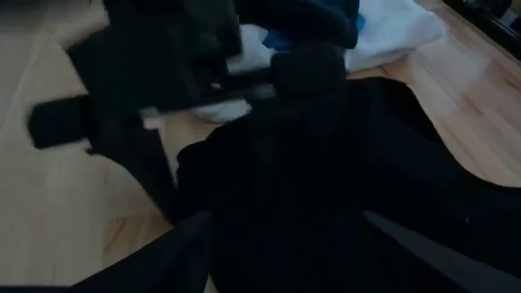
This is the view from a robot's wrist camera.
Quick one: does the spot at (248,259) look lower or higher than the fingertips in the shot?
lower
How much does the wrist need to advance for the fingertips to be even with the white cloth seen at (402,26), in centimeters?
around 29.6 centimeters
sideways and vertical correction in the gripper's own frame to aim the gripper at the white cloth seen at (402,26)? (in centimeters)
16.1 centimeters right, 8.8 centimeters up
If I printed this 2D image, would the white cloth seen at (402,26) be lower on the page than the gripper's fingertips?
no
